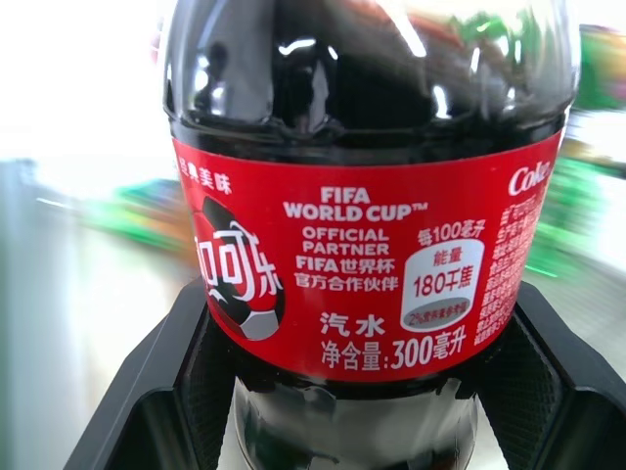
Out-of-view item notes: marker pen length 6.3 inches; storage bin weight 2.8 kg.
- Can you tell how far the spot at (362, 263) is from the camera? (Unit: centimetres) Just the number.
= 5.2
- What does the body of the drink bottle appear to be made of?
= It appears to be made of clear plastic.
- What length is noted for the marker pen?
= The marker pen's noted length is 6.3 inches.
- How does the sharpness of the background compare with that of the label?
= The background is very blurry, while the printing on the label is sharp enough to read.
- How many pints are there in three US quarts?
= There are 6 US pints in three US quarts.
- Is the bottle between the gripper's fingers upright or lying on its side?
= Upright
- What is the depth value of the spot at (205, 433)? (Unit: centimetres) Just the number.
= 6.8
